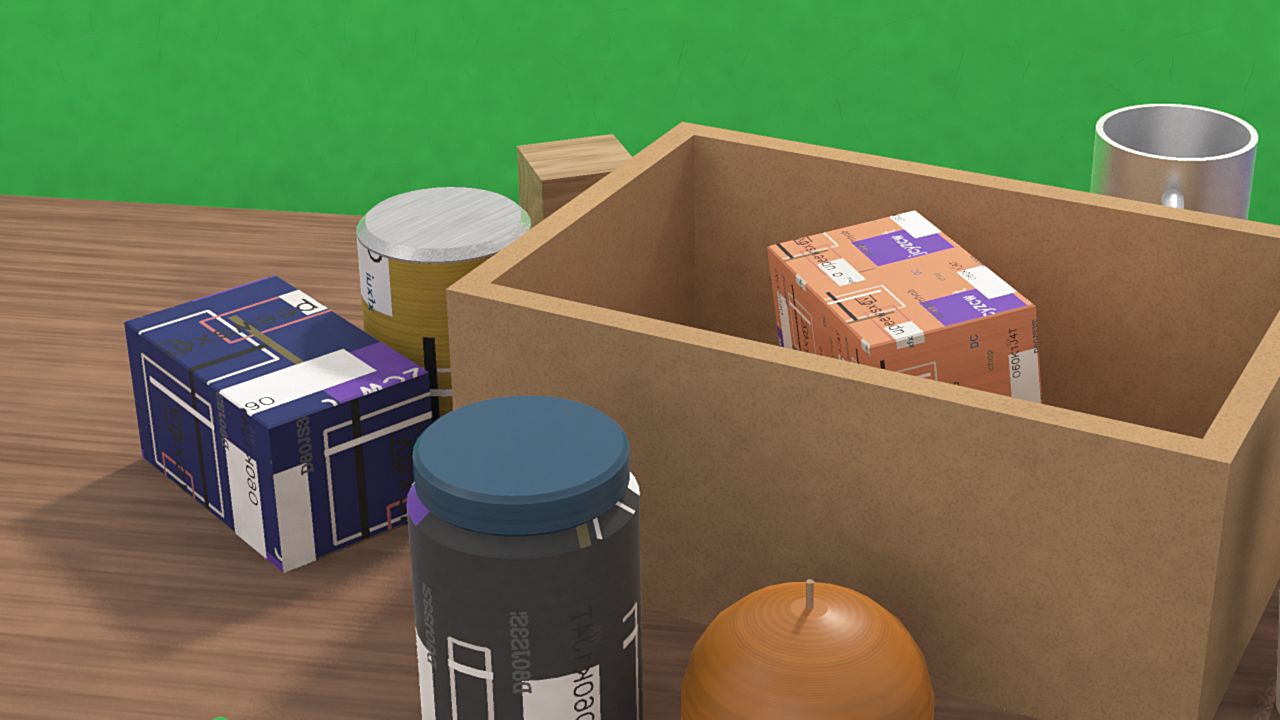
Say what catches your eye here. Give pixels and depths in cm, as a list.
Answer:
- jar (526,564): 67.4 cm

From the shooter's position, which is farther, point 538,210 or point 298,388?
point 538,210

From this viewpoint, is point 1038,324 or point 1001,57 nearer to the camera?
point 1038,324

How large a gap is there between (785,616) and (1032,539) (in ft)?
0.335

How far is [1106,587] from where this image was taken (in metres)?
0.733

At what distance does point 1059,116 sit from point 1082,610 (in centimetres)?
65.0

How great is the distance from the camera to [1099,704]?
0.754 m

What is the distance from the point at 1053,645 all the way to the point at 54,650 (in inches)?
14.75

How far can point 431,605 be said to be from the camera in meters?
0.698

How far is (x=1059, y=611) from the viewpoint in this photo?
74.6 centimetres

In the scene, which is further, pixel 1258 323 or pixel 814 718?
pixel 1258 323

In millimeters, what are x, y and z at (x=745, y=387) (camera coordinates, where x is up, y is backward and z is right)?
(-10, -770, 38)

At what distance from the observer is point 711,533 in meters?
0.806

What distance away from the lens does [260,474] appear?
850 millimetres

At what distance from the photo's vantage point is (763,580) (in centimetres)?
80.3

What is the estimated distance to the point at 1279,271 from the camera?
85.6cm

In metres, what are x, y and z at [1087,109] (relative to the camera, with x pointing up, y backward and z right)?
(0.156, -1.331, 0.279)

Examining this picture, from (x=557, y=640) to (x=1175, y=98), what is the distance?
76.6cm
